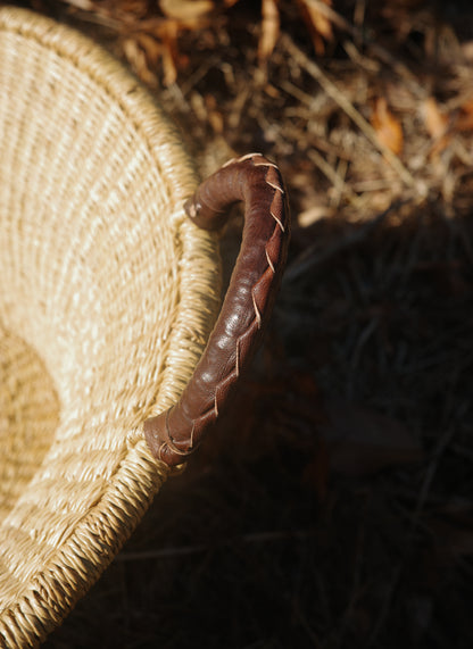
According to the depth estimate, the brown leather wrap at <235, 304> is thirty-three centimetres from the camera.
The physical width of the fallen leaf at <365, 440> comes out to four centimetres.
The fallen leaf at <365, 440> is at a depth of fifty-two centimetres.
